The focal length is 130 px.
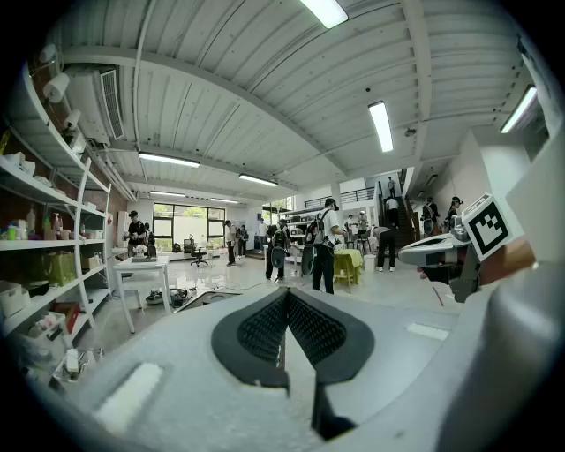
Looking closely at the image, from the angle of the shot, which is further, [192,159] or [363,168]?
[363,168]

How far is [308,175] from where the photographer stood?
156.73 inches

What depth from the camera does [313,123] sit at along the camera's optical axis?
1.899m

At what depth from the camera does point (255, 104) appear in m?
1.361

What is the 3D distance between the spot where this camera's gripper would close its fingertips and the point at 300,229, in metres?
4.392

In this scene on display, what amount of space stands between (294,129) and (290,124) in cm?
11.4

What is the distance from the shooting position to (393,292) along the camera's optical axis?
171.0 cm

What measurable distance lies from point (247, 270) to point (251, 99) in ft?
13.089

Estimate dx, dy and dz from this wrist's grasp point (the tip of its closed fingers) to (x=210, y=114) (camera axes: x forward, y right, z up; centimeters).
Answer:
(141.2, -112.4, 167.1)

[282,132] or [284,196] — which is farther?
[284,196]

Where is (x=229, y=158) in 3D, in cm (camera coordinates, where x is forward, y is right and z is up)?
(281.1, -130.3, 148.2)

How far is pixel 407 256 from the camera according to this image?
0.582ft

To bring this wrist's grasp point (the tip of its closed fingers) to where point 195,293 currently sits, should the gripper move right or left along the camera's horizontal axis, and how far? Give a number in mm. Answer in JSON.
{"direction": "left", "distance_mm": 1693}

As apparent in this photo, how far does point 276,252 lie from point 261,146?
2291mm

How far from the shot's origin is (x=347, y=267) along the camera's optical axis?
7.003 ft

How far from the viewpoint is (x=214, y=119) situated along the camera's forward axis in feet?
5.369

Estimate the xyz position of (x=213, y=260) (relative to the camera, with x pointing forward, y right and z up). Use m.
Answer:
(5.105, -3.022, -1.654)

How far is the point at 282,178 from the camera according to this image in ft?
13.724

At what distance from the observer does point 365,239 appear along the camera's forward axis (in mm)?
4343

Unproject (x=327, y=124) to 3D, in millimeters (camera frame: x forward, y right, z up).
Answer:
(1918, 716, 1650)

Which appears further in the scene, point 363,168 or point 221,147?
point 363,168

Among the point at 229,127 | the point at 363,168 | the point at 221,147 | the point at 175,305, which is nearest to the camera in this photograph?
the point at 175,305

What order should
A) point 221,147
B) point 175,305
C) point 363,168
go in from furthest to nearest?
point 363,168 > point 221,147 > point 175,305

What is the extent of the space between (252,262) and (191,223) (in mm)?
3083

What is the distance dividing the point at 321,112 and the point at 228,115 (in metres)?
1.423

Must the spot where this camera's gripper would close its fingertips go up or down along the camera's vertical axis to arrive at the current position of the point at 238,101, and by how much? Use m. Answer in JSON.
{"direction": "up", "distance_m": 1.566}

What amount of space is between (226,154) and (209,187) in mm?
2115
